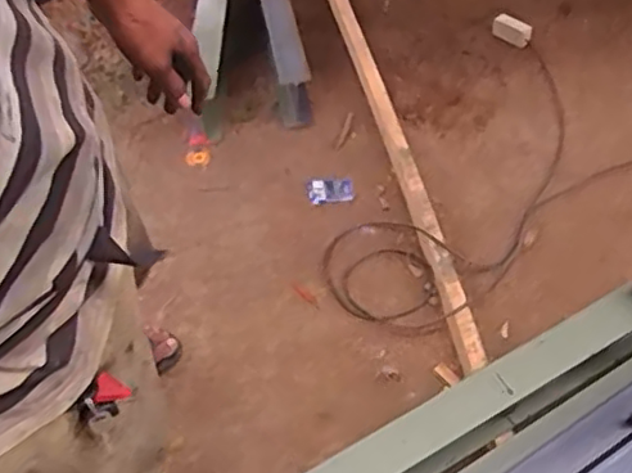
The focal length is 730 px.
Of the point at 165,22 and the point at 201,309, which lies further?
the point at 201,309

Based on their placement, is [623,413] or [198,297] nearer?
[623,413]

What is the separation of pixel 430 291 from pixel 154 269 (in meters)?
0.591

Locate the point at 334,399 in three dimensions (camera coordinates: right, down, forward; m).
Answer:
(0.036, 0.308, 1.391)

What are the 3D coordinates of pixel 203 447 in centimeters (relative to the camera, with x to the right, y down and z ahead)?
(-21.1, 39.7, 138.8)

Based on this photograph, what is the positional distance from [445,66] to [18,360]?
1.734 meters

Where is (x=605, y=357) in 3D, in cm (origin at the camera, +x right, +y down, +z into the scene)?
(54.3, 22.8, 135.7)

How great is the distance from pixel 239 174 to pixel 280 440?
26.94 inches

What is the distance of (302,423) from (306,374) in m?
0.095

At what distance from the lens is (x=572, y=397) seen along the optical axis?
1.270 meters

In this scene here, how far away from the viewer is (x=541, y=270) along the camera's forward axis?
1650mm

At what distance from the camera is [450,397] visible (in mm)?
1234

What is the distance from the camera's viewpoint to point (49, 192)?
438 mm

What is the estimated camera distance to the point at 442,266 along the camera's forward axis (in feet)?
5.060

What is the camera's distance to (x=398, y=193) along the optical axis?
1.721 meters

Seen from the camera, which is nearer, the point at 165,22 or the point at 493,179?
the point at 165,22

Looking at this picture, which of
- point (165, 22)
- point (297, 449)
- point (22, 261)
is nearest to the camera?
point (22, 261)

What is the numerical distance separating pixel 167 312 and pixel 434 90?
36.21 inches

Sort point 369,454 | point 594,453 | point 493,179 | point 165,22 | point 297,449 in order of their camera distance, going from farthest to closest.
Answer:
1. point 493,179
2. point 297,449
3. point 369,454
4. point 594,453
5. point 165,22

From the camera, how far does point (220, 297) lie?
1.526 metres

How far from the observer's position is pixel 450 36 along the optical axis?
2.129 metres

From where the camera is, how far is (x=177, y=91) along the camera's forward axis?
737mm

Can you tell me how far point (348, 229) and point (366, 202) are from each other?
0.091 meters
